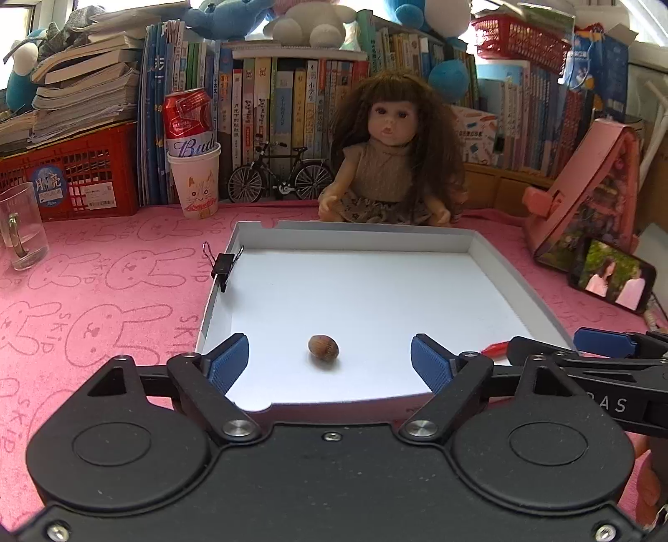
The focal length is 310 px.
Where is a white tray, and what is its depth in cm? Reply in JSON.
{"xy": [518, 287], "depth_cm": 29.6}
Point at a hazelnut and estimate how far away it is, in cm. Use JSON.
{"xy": [323, 347], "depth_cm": 22.0}
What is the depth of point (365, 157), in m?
0.410
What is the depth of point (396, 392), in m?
0.209
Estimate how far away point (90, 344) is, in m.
0.203
